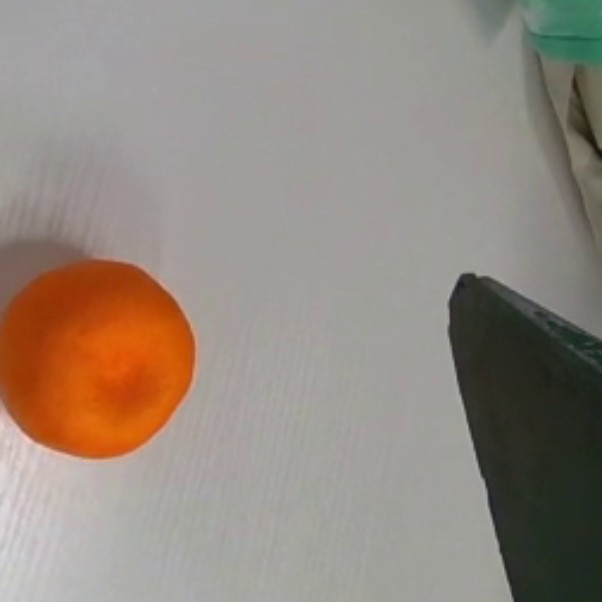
Q1. Moving the orange ball which way, left or right, would make it less off-centre in the picture?
a: left
b: right
A1. b

Q2. Which half of a mirrored copy of this photo contains the orange ball, left or right?
a: right
b: left
A2. a

